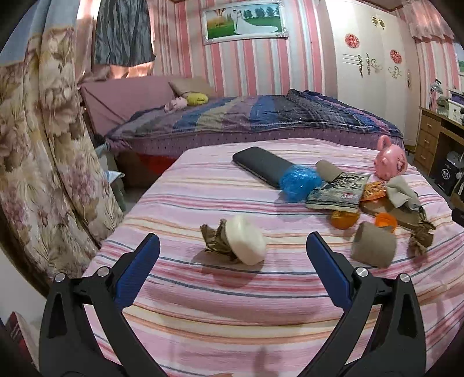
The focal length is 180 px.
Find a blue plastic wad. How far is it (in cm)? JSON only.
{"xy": [298, 181], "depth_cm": 25.7}
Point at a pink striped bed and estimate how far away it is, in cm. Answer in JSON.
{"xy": [232, 304], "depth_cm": 14.7}
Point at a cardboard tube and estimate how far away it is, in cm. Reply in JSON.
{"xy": [372, 248], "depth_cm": 14.4}
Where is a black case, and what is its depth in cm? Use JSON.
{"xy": [261, 165], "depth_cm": 36.7}
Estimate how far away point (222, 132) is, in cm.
90.9
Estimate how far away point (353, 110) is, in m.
0.956
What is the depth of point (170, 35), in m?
2.009
